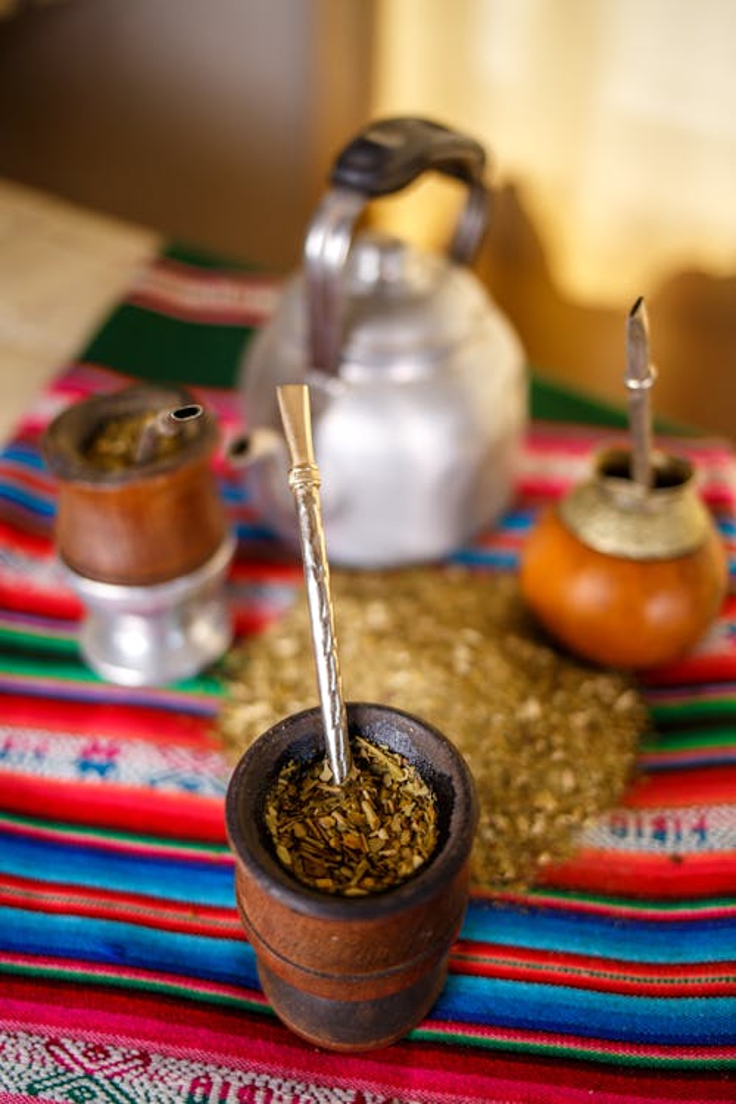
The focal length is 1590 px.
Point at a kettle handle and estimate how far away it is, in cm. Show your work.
Position in the image: (373, 180)
Endpoints: (311, 354), (446, 127)
Span in the image = √((446 − 311)² + (354 − 127)²) = 264 px
Real span ≈ 12.5 cm
Depth = focal length × real span / span in the image = 1590 × 12.5 / 264 = 75.3 cm
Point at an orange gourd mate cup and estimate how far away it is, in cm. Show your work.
Position in the image: (626, 564)
Endpoints: (588, 658), (670, 458)
Span in the image = √((670 − 588)² + (658 − 458)²) = 216 px
Real span ≈ 10.1 cm
Depth = focal length × real span / span in the image = 1590 × 10.1 / 216 = 74.3 cm
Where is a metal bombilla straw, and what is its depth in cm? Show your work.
Position in the image: (315, 573)
Endpoints: (292, 384), (342, 782)
Span in the image = √((342 − 292)² + (782 − 384)²) = 401 px
Real span ≈ 15.0 cm
Depth = focal length × real span / span in the image = 1590 × 15.0 / 401 = 59.5 cm
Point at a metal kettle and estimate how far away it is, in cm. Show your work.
Position in the image: (389, 365)
Endpoints: (384, 564), (398, 118)
Span in the image = √((398 − 384)² + (564 − 118)²) = 446 px
Real span ≈ 22.4 cm
Depth = focal length × real span / span in the image = 1590 × 22.4 / 446 = 79.9 cm
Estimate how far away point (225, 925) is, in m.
0.665
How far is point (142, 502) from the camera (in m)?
0.706
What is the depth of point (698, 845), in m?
0.700
